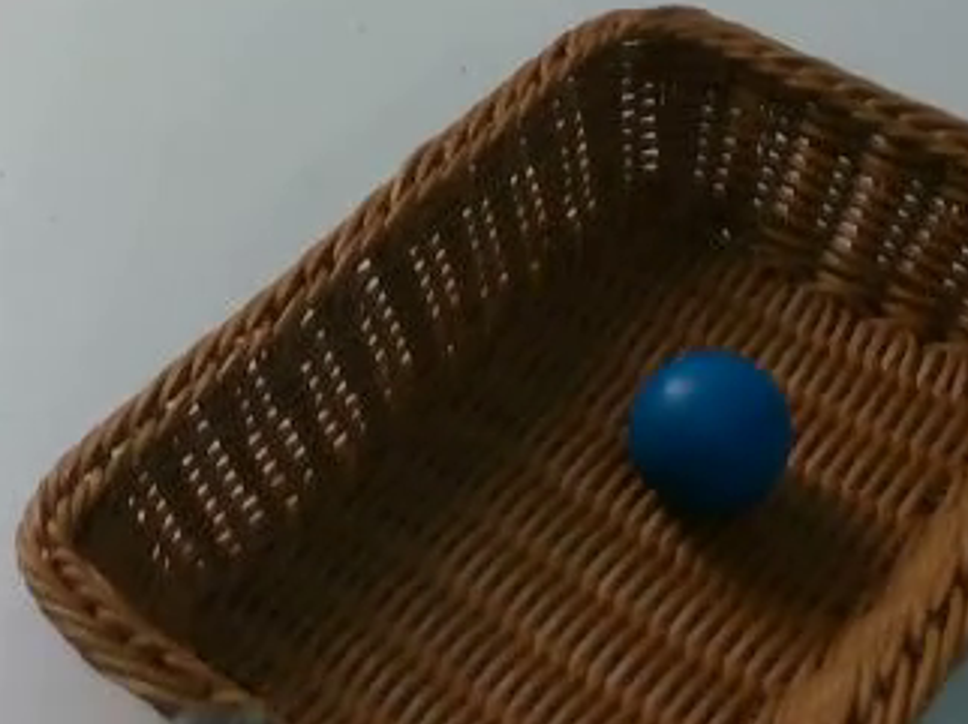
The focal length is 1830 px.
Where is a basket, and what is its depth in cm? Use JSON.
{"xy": [581, 719], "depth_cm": 47.3}
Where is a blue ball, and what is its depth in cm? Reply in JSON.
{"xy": [710, 431], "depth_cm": 49.1}
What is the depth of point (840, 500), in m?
0.518
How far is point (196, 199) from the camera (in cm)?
63.0
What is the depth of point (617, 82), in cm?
58.3
